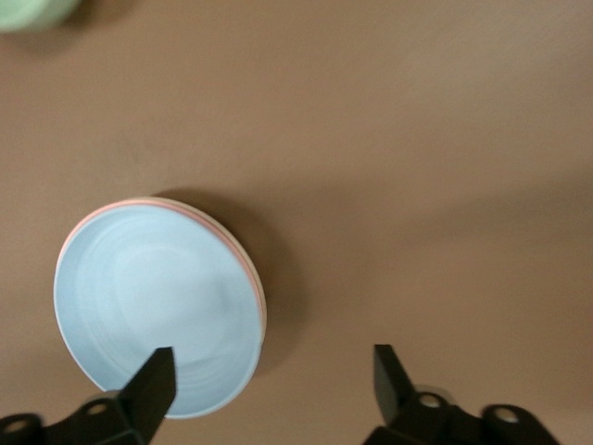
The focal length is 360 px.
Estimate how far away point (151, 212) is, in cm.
29.0
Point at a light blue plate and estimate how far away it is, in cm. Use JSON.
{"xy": [149, 278], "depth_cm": 31.6}
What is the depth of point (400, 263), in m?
0.296
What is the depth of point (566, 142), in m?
0.251
